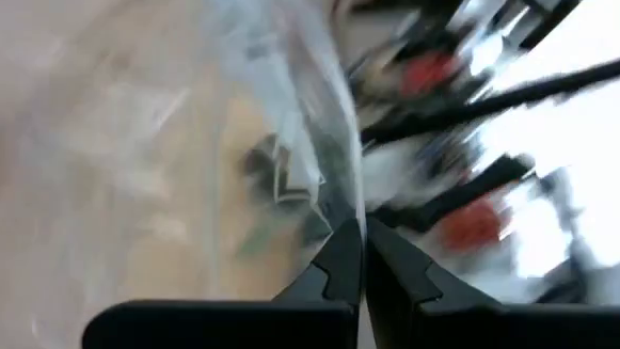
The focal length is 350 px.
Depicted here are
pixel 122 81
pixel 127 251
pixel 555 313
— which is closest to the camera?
pixel 555 313

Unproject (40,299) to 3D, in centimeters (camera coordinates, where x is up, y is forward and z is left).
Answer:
(-7.6, 21.5, 16.4)

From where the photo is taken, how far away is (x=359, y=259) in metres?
0.08

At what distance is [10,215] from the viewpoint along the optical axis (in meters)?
0.21

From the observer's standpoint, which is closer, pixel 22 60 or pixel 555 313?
pixel 555 313

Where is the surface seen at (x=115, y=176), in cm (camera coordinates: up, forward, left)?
(-0.2, 28.0, 15.4)

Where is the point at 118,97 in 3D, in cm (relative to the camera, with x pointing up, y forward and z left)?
(6.5, 30.0, 16.3)

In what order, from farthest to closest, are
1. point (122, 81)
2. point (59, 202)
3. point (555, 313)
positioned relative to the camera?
point (122, 81) > point (59, 202) > point (555, 313)

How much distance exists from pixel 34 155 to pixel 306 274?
246 mm

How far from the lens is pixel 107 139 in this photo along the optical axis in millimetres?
282

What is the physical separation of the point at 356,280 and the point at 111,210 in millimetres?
259

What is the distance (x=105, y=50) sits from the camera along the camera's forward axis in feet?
0.98

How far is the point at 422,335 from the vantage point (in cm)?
5.5

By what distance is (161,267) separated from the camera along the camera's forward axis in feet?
0.97

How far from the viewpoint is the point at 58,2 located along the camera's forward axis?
0.27m

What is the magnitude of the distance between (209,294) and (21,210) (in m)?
0.17

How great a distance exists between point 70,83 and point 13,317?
0.535 feet

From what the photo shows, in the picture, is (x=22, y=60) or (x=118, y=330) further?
(x=22, y=60)

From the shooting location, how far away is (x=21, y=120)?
9.07 inches

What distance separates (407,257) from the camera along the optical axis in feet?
0.25

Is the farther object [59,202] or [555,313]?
[59,202]
